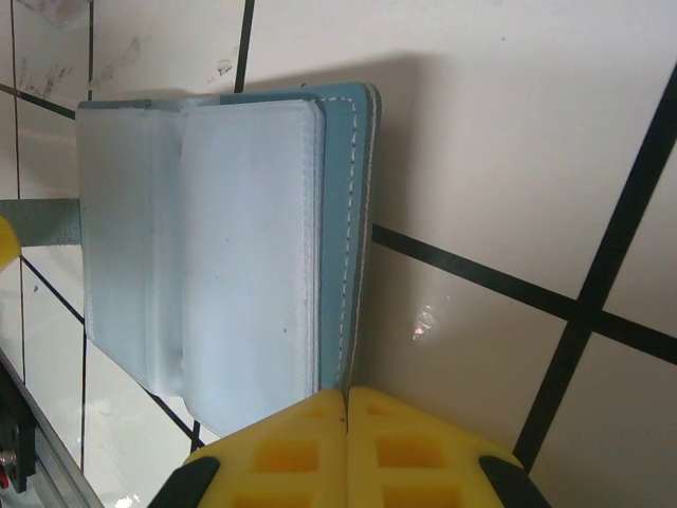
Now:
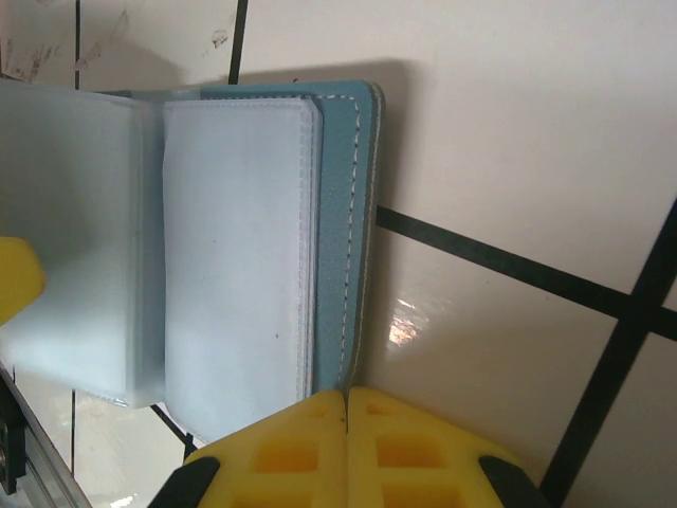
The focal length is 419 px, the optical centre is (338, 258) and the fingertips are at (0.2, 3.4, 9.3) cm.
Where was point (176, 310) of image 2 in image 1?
[192, 307]
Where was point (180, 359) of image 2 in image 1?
[196, 353]
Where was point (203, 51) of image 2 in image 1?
[209, 78]
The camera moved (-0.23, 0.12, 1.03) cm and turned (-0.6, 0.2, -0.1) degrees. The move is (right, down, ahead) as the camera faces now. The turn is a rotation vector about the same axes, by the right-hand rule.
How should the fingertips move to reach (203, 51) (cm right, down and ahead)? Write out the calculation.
Same point in image 1: (209, 78)
Lens distortion: small
Corrected for the turn = (209, 78) rotated by (0.6, -0.2, 0.1) degrees = (207, 72)
Disparity in y = 72 - 51 = 21 px
Pixels from centre = 72 - 258 = -186 px
Depth = (focal length * move down - pixels from centre * move ahead) / disparity = (419 * 0.12 - (-186) * 1.03) / 21 = (50.28 - (-191.58)) / 21 = 241.86 / 21 = 11.5 cm
Right of the camera = (x - centre x) * depth / focal length = (203 - 338) * 11.5 / 419 = -3.7 cm
Down from the camera = (y - centre y) * depth / focal length = (51 - 258) * 11.5 / 419 = -5.7 cm
Offset = (right, down, depth) - fingertips = (-3.7, -5.7, 11.5) - (0.2, 3.4, 9.3) = (-3.9, -9.1, 2.2) cm
Would the fingertips close on that exact spot? no
